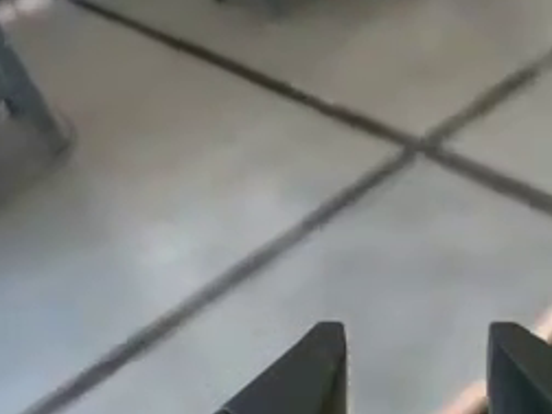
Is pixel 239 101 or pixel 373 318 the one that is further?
pixel 239 101

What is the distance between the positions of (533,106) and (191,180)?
1166 mm

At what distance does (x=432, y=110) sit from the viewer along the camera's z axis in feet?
7.840

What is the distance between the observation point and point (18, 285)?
7.519 feet

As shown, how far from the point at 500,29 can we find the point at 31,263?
1.906 m

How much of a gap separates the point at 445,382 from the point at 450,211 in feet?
1.930

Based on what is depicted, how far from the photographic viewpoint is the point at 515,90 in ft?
7.665

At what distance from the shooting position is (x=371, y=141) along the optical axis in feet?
7.703

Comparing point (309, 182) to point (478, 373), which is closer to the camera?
point (478, 373)

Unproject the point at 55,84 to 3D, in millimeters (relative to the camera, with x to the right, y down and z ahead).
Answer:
(-1033, -579, 3543)

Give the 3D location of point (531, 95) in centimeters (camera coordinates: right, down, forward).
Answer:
(84.7, -37.0, 228.4)

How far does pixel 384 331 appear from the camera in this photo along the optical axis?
5.456 ft

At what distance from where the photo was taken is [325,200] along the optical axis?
7.059 ft

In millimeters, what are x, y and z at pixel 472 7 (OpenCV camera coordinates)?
(827, -836, 2932)

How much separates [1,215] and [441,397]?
6.065ft

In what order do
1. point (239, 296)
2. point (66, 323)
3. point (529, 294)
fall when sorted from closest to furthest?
point (529, 294) → point (239, 296) → point (66, 323)

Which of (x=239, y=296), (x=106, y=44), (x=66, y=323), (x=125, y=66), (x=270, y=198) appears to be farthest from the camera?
(x=106, y=44)

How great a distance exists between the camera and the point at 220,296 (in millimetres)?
1954

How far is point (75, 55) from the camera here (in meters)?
3.803

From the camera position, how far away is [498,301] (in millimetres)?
1624

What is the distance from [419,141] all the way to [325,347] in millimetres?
2229

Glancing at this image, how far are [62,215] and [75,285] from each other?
0.439 m
